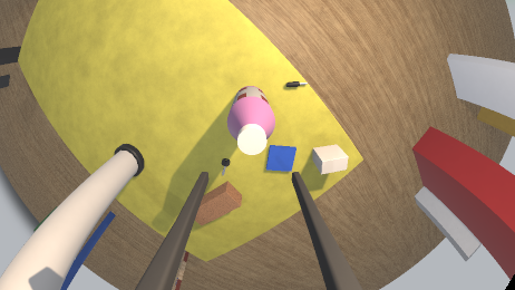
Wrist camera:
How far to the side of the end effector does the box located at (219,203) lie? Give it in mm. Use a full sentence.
The side offset from the fingertips to the box located at (219,203) works out to 72 mm left.
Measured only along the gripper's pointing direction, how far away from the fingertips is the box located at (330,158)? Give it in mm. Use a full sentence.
Along the tool axis, the box located at (330,158) sits beyond the tool tip by 205 mm.
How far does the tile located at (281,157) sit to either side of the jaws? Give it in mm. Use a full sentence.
The lateral move that lines the hand up with the tile located at (281,157) is 70 mm right.
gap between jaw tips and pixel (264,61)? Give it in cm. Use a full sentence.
The separation between the fingertips and pixel (264,61) measures 27.5 cm.
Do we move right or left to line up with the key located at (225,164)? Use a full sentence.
Aligning the TCP with the key located at (225,164) requires a shift to the left.
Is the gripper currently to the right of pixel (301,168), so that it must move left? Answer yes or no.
no
